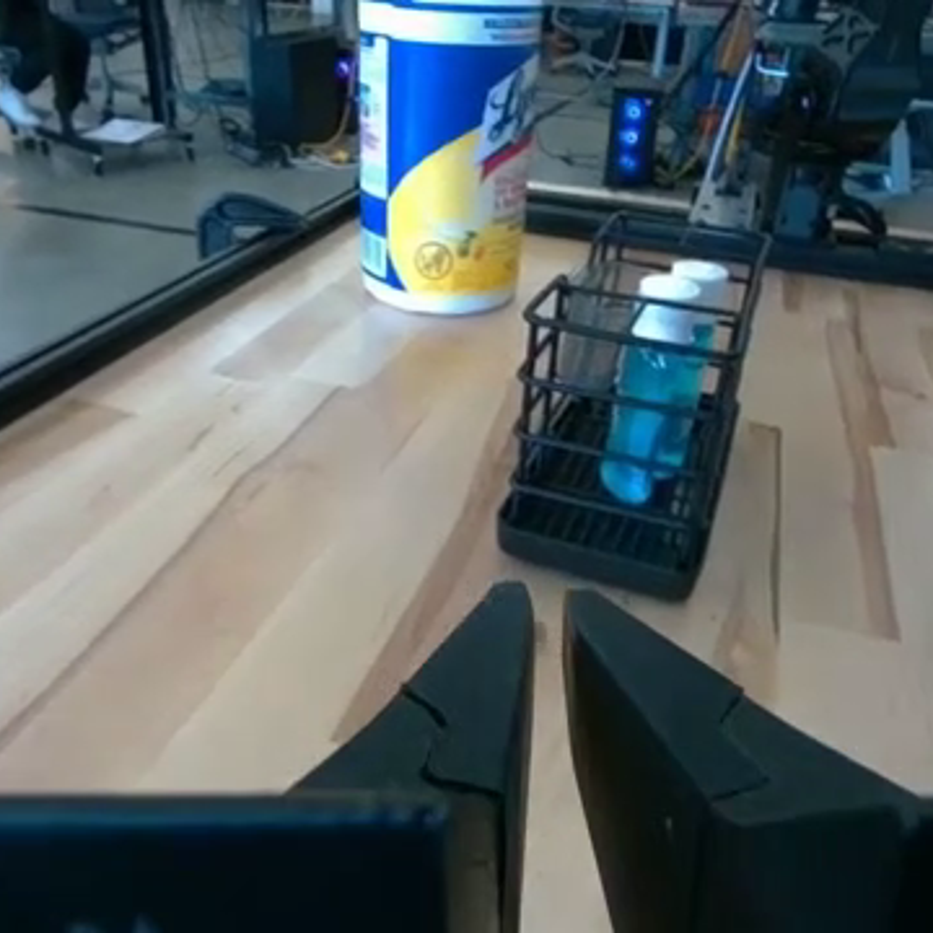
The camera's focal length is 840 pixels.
> Is the white cap at (x=662, y=314) left or right of the gripper, and by how much (centimeters)? Number only. Use signs: + is right.
+6.2
> How much further along its pointing direction must the tool tip go to reach the level of the white cap at (x=662, y=314) (centimeters)? Number only.
22.9
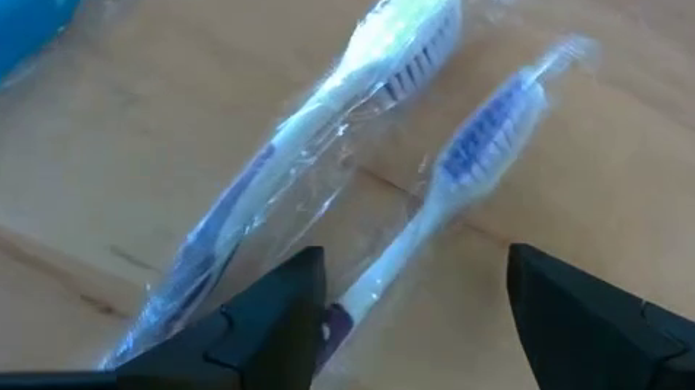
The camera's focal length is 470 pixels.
> Is the plastic-wrapped toothbrush at (x=407, y=34) left or right of the gripper, and by how much (centimeters)? Number only. Positive means right.
-0.5
> How much further along its pointing direction must the tool tip go to reach the level of the plastic-wrapped toothbrush at (x=407, y=34) (centimeters)? Number only.
1.3
